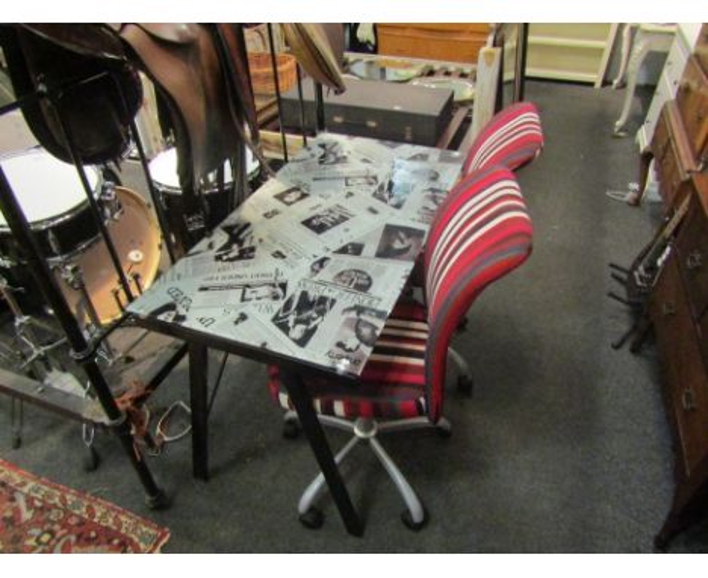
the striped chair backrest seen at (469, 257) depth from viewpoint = 130 cm
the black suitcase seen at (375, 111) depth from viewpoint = 267 cm
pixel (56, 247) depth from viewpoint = 177 cm
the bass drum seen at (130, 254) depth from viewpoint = 218 cm
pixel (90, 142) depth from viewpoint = 154 cm
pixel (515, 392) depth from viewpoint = 213 cm
